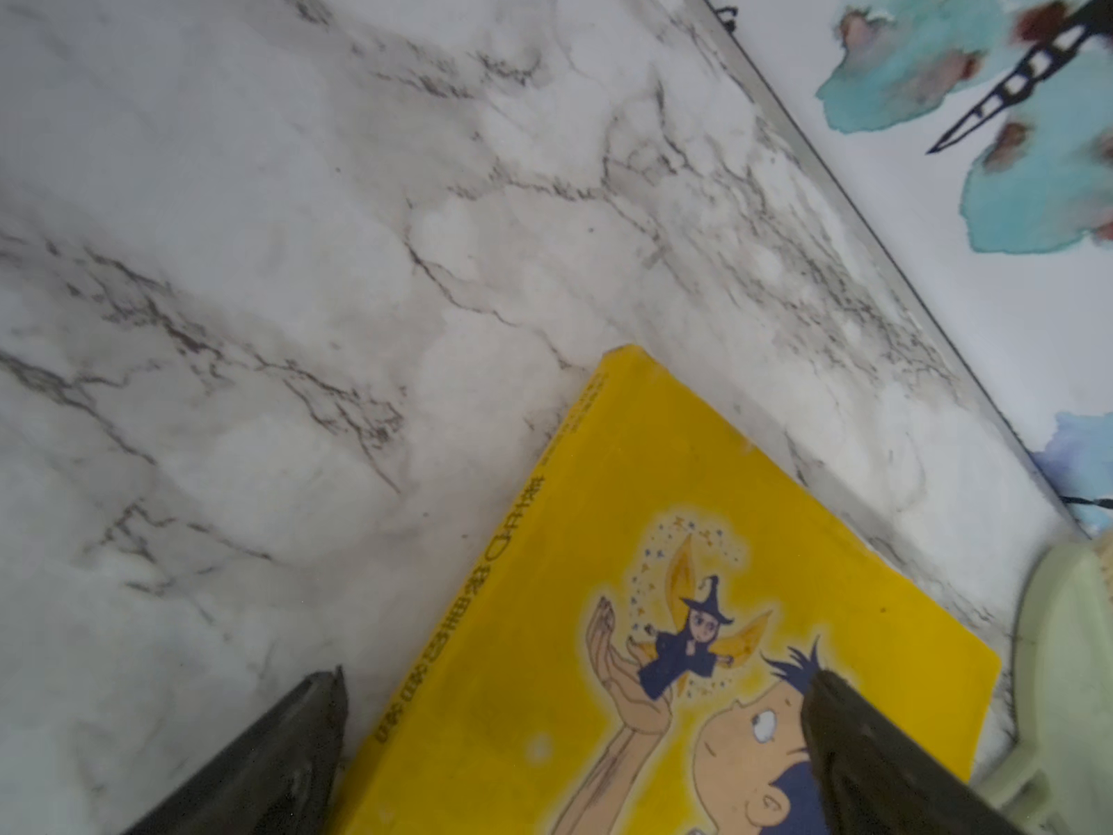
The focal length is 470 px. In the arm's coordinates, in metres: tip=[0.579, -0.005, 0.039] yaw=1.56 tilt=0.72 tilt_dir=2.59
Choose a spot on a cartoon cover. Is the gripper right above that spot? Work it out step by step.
Cartoon cover: pixel (510, 687)
Going straight down, the gripper lands at: (532, 661)
Gap right in the image ≈ -0.006 m
Gap up in the image ≈ -0.005 m
Image right, in the arm's axes = (cos(yaw), sin(yaw)) = (cos(1.56), sin(1.56)) = (0.011, 1.000)
Image up, in the arm's axes = (-sin(yaw), cos(yaw)) = (-1.000, 0.011)
Move = gap right × image right + gap up × image up = -0.006 × (0.011, 1.000) + (-0.005) × (-1.000, 0.011) = (0.005, -0.006) m
New position = tip + move = (0.579, -0.005) + (0.005, -0.006) = (0.584, -0.011) m
Distance to move = √(0.005² + (-0.006)²) = 0.008 m
Lined up (within 0.02 m)? 0.008 < 0.02, so yes
